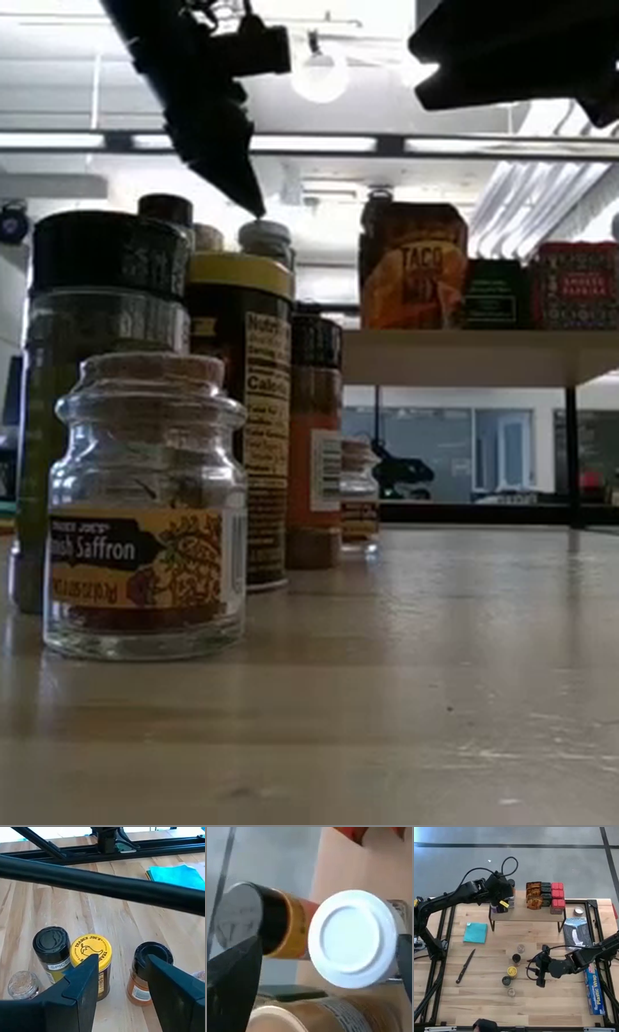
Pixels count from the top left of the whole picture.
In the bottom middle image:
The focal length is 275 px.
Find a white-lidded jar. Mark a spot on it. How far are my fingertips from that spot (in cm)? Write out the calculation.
Where the fingertips would meet: pixel (331, 946), depth ≈ 11.0 cm
White-lidded jar: pixel (351, 939), depth ≈ 12.0 cm
Ahead = object depth − fingertip depth = 12.0 − 11.0 = 1.0 cm
Right of the fingertips ≈ 1.0 cm
Down from the fingertips ≈ -0.1 cm
Distance = √(ahead² + right² + down²) = √(1.0² + 1.0² + (-0.1)²) = 1.4 cm
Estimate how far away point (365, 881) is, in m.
0.243
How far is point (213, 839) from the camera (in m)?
2.107
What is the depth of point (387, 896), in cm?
22.8
